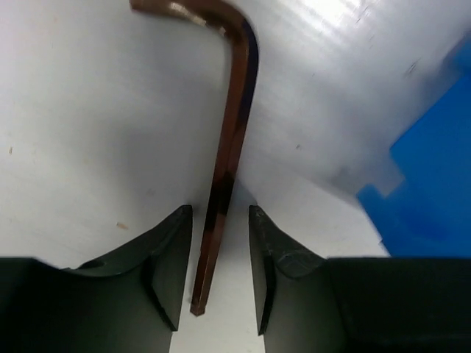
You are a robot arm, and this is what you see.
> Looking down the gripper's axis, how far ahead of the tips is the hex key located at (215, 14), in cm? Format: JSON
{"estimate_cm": 2.7}
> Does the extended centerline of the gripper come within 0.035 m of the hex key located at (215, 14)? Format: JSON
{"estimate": false}
